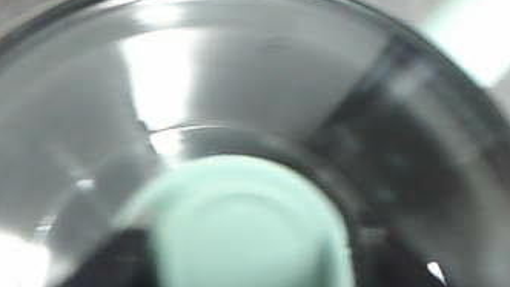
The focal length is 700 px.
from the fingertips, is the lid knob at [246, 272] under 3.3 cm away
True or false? True.
